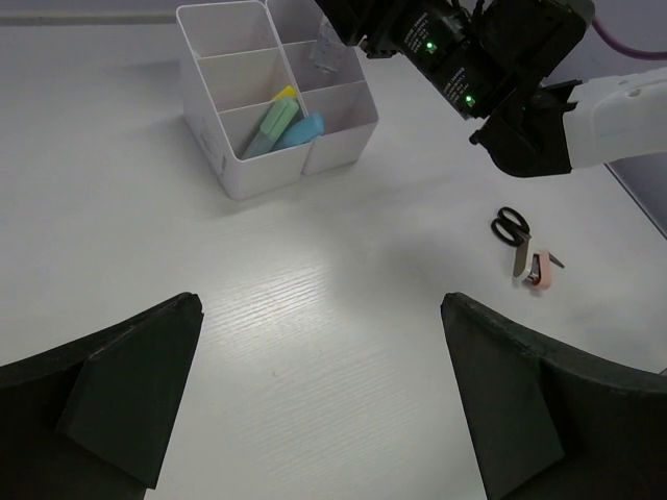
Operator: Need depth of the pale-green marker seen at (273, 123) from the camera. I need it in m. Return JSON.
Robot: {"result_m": 0.419}
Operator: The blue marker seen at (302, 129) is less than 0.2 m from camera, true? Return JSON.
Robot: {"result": false}
